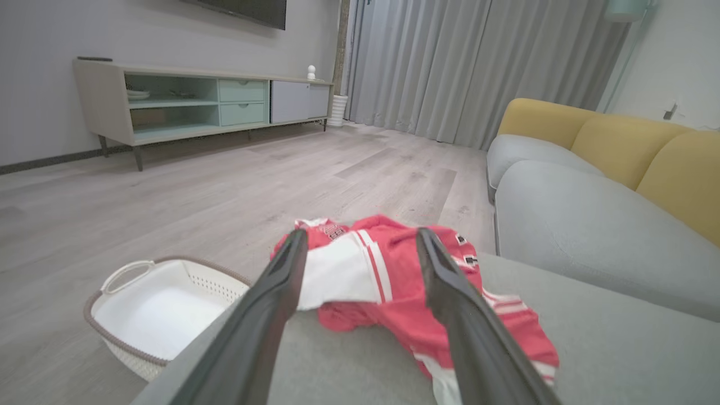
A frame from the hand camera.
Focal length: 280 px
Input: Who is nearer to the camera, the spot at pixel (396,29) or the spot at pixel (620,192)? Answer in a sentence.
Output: The spot at pixel (620,192) is closer.
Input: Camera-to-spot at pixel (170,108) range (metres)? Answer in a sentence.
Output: Its depth is about 1.68 m.
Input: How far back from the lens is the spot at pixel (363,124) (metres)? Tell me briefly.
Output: Looks like 3.89 m.
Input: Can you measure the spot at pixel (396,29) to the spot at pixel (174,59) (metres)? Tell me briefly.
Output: Somewhere around 2.70 m.
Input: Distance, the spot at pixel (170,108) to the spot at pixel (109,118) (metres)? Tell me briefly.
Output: Somewhere around 0.43 m.
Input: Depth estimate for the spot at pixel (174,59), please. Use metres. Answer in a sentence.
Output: The camera is 1.70 m from the spot at pixel (174,59).
